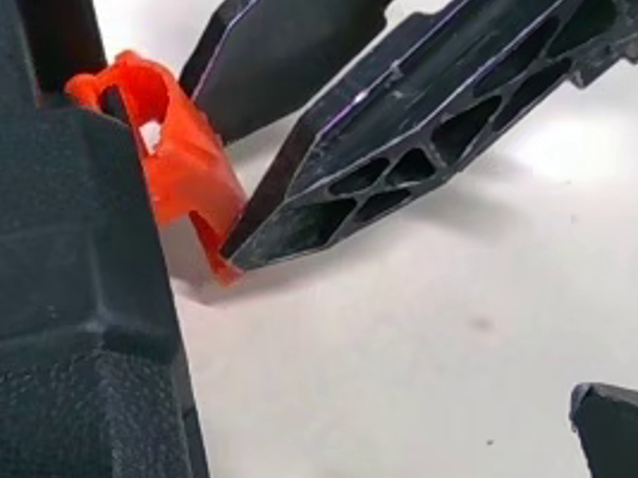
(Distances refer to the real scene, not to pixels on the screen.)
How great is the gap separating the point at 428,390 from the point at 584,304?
0.120ft

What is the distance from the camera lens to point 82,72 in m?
0.15

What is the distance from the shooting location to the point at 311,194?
0.519ft

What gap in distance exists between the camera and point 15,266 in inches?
4.10

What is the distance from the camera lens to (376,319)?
0.17 metres

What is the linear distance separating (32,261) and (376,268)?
3.46 inches

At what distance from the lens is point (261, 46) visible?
0.19 m

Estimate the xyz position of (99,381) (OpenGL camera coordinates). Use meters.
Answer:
(-0.023, -0.015, -0.097)

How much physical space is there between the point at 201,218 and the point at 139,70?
2.7 cm

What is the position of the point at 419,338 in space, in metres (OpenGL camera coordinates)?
(0.018, -0.018, -0.172)

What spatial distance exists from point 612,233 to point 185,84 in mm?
89

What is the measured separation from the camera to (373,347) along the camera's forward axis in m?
0.17

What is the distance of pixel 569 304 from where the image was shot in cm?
18.2

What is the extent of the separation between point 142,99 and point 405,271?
58mm

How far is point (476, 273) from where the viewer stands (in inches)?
7.23

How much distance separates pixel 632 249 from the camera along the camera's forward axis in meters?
0.19

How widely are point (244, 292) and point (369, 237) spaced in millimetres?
28

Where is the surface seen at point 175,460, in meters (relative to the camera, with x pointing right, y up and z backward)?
(-0.015, -0.023, -0.096)
